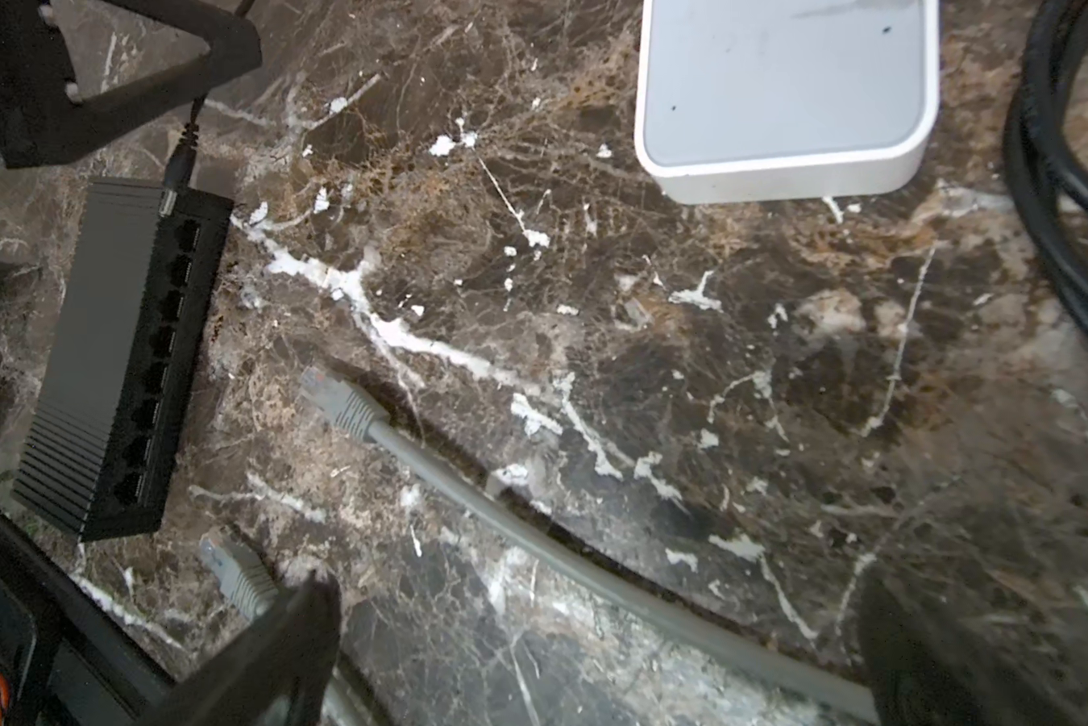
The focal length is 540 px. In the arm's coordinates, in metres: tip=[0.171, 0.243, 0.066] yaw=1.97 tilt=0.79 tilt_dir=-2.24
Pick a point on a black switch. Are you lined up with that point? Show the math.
Black switch: pixel (122, 355)
Spot straight below the gripper: (689, 541)
Gap right in the picture ≈ -0.231 m
Gap up in the picture ≈ 0.054 m
Picture right, in the arm's axes = (cos(yaw), sin(yaw)) = (cos(1.97), sin(1.97)) = (-0.389, 0.921)
Picture up, in the arm's axes = (-sin(yaw), cos(yaw)) = (-0.921, -0.389)
Move = gap right * picture right + gap up * picture up = -0.231 * (-0.389, 0.921) + 0.054 * (-0.921, -0.389) = (0.040, -0.234) m
Goal = tip + move = (0.171, 0.243) + (0.040, -0.234) = (0.211, 0.009) m
Distance to move = sqrt(0.040^2 + (-0.234)^2) = 0.237 m
Lined up (within 0.02 m)? 0.237 >= 0.02, so no
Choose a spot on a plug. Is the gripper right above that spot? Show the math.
Plug: pixel (178, 157)
Spot straight below the gripper: (689, 541)
Gap right in the picture ≈ -0.238 m
Gap up in the picture ≈ 0.143 m
Picture right, in the arm's axes = (cos(yaw), sin(yaw)) = (cos(1.97), sin(1.97)) = (-0.389, 0.921)
Picture up, in the arm's axes = (-sin(yaw), cos(yaw)) = (-0.921, -0.389)
Move = gap right * picture right + gap up * picture up = -0.238 * (-0.389, 0.921) + 0.143 * (-0.921, -0.389) = (-0.039, -0.275) m
Goal = tip + move = (0.171, 0.243) + (-0.039, -0.275) = (0.132, -0.032) m
Distance to move = sqrt((-0.039)^2 + (-0.275)^2) = 0.278 m
Lined up (within 0.02 m)? 0.278 >= 0.02, so no
